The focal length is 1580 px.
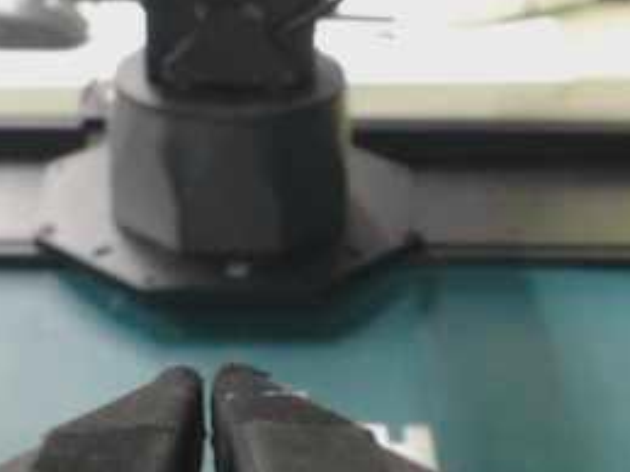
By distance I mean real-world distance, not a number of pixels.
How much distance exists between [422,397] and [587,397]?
2.73 inches

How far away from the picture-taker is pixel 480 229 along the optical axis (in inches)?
31.46

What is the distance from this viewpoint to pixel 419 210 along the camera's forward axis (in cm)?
81.5

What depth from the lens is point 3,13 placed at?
1.078 metres

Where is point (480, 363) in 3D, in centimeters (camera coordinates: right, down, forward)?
(7.1, 5.5, 68.4)

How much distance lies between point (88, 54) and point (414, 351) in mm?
453

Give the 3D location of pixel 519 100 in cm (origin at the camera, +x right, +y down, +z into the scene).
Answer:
(13.2, -8.7, 104.0)

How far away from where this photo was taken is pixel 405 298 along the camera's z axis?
73.6 centimetres

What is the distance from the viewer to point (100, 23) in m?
1.123

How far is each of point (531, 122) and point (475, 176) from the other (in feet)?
0.186

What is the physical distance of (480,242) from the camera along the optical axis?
0.787 metres

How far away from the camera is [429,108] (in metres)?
1.036

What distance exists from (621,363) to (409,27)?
48.2cm

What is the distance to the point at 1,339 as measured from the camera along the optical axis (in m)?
0.689

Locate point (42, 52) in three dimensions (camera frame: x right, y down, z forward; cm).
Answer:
(-18.3, -12.3, 106.6)

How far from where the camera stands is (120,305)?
71.9cm
